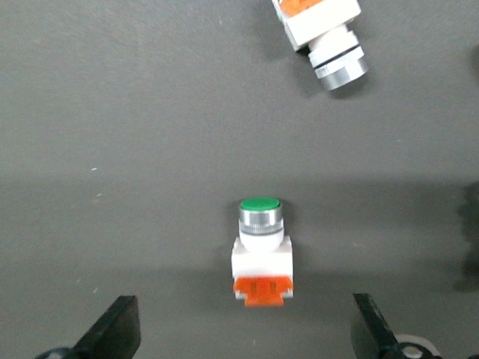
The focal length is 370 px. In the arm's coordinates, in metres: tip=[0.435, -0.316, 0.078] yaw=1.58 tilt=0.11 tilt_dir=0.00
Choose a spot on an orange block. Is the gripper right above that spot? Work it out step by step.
Orange block: pixel (263, 290)
Going straight down, the gripper lands at: (252, 266)
Gap right in the image ≈ 0.006 m
Gap up in the image ≈ -0.015 m
Image right, in the arm's axes = (cos(yaw), sin(yaw)) = (cos(1.58), sin(1.58)) = (-0.009, 1.000)
Image up, in the arm's axes = (-sin(yaw), cos(yaw)) = (-1.000, -0.009)
Move = gap right * image right + gap up * image up = 0.006 * (-0.009, 1.000) + (-0.015) * (-1.000, -0.009) = (0.015, 0.006) m
Target = tip + move = (0.435, -0.316) + (0.015, 0.006) = (0.450, -0.310) m
Distance to move = sqrt(0.015^2 + 0.006^2) = 0.016 m
Lined up (within 0.02 m)? 0.016 < 0.02, so yes
